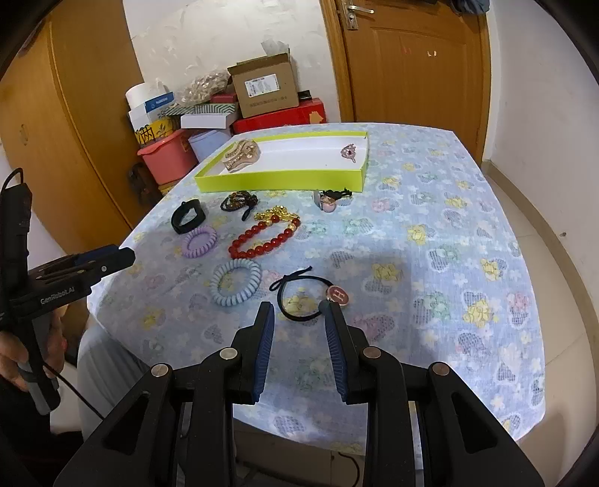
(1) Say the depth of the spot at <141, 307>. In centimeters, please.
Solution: About 21.8 cm from the camera.
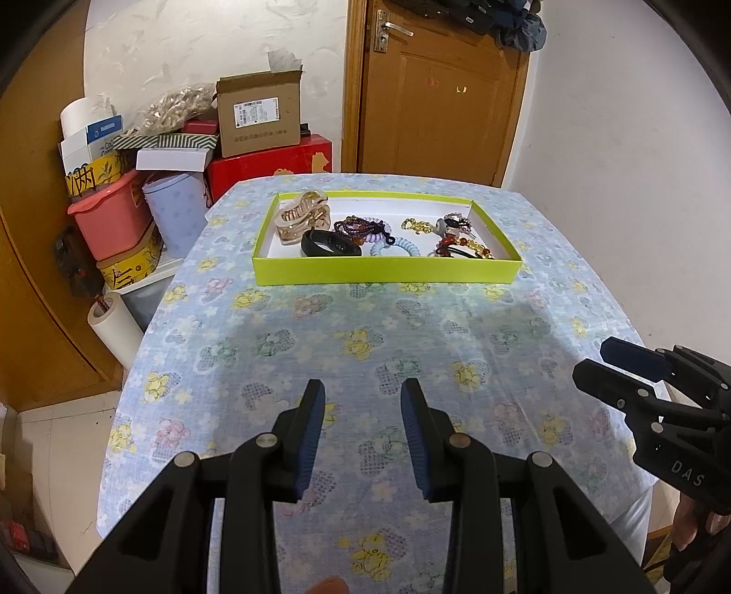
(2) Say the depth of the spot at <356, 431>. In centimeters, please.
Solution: About 17.1 cm from the camera.
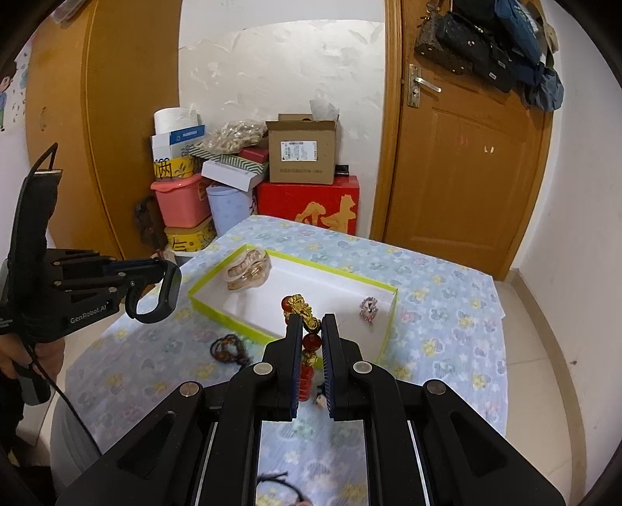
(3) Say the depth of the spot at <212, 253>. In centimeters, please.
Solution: About 45.9 cm from the camera.
